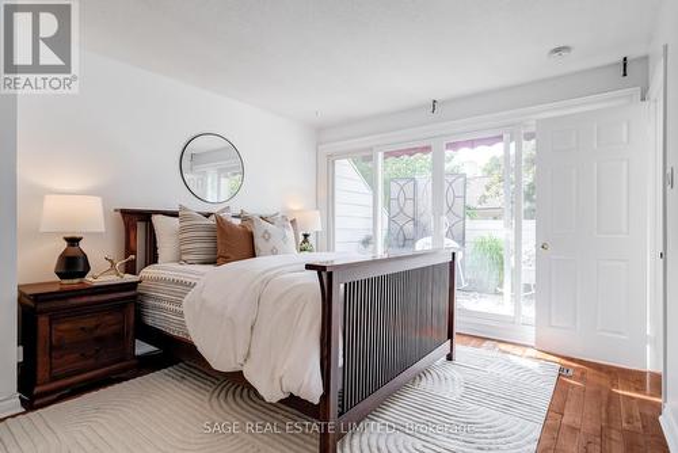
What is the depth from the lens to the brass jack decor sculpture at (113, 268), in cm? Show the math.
Edges: (91, 278), (135, 255)
Real size across the line of sight ~ 36.3 cm
Apparent size = sqrt((135 - 91)**2 + (278 - 255)**2) = 50 px
Focal length ~ 360 px
Depth = focal length * real size / apparent size = 360 * 36.3 / 50 = 261.4 cm
